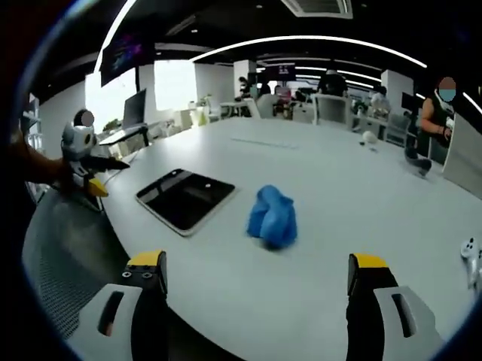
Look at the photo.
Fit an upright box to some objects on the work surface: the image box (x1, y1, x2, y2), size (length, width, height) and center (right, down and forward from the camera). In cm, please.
blue cloth: [247, 185, 297, 247]; [11.1, 7.3, 3.4]; [4.9, 5.8, 24.8] cm

